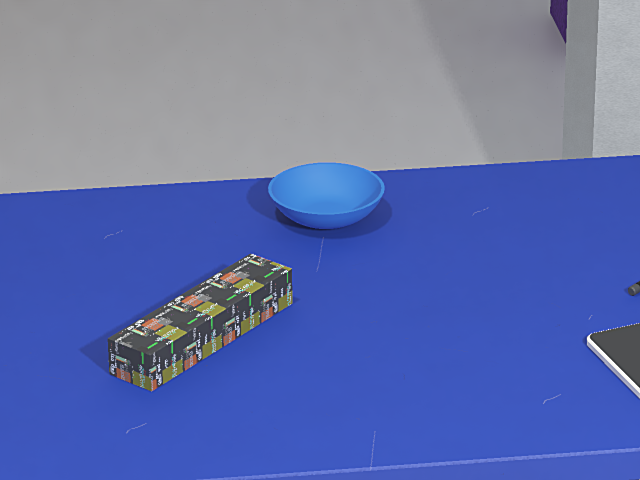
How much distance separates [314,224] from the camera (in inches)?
97.73

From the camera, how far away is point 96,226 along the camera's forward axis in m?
2.514

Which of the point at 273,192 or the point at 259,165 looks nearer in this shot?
the point at 273,192

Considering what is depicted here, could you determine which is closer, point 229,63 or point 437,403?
point 437,403

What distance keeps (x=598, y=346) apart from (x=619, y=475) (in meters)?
0.154

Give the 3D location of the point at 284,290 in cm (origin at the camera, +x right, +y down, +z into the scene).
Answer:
(-3.1, 4.3, 236.5)

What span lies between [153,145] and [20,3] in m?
0.675

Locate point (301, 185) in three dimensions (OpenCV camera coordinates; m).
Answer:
(-0.017, -0.051, 2.552)

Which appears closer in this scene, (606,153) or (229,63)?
(606,153)

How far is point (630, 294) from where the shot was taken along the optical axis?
7.837 ft

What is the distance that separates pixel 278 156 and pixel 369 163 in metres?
0.152

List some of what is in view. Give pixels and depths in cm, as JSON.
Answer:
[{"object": "bowl", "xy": [326, 194], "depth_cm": 255.3}]

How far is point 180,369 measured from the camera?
227.5 cm

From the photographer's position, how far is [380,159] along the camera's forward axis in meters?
4.512

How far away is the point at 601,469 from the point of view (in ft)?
7.127

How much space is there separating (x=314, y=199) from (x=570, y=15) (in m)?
1.351

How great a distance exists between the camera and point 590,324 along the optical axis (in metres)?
2.345

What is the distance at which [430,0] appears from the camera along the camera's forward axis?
5.108 m
